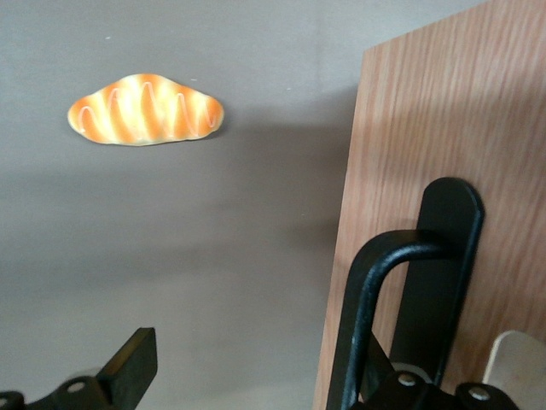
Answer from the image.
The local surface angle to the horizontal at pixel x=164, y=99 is 16°.
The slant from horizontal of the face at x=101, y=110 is 16°.
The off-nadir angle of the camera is 19°.
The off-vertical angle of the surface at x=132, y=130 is 68°.
